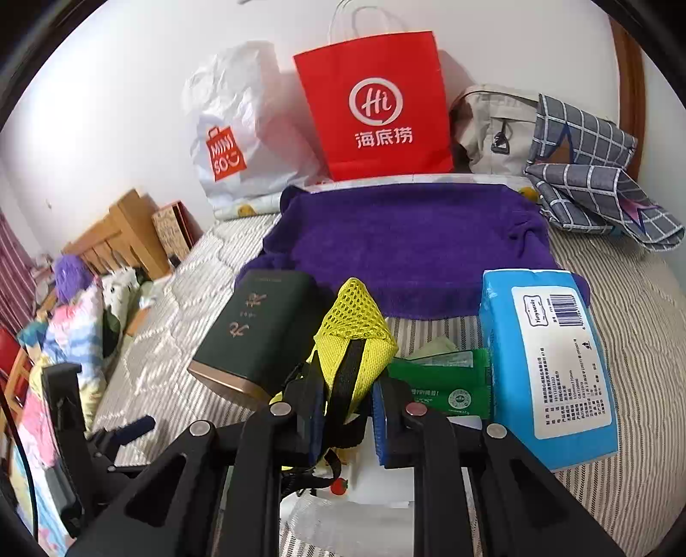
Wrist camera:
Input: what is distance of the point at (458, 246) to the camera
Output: Estimated at 29.4 centimeters.
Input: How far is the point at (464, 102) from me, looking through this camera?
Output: About 33.7 centimeters.
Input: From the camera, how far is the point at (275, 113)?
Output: Around 37.1 centimeters.
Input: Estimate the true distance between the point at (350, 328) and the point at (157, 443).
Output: 27.7 centimeters
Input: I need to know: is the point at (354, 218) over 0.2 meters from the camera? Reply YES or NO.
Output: YES.
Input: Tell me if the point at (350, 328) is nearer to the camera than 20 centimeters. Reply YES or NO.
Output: YES.
